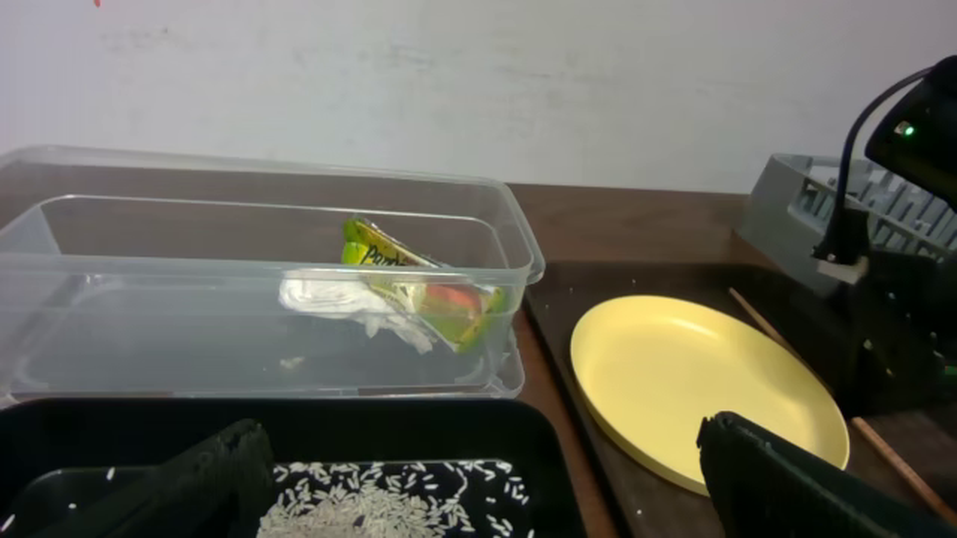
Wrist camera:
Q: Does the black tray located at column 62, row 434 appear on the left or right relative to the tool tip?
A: Easy: left.
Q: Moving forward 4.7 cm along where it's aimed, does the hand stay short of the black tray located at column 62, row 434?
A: Yes.
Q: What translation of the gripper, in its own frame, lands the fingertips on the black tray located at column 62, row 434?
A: It's 20.2 cm to the left, 10.1 cm down and 10.2 cm forward.
